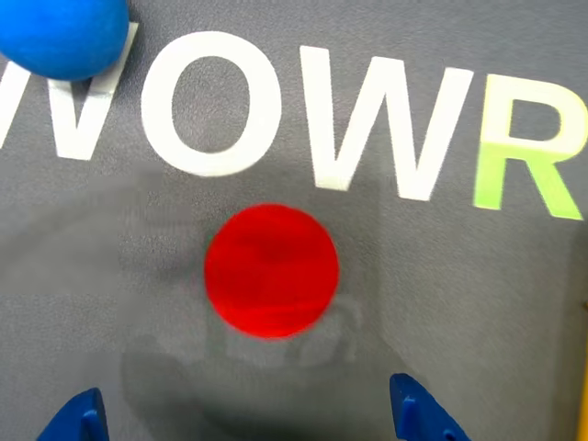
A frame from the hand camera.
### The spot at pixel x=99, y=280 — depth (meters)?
0.10

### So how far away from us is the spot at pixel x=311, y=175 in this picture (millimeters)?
105

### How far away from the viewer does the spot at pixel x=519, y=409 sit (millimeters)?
107

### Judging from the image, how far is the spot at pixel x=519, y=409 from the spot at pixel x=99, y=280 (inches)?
6

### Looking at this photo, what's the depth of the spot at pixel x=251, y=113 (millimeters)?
104

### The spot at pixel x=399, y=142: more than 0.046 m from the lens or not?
yes

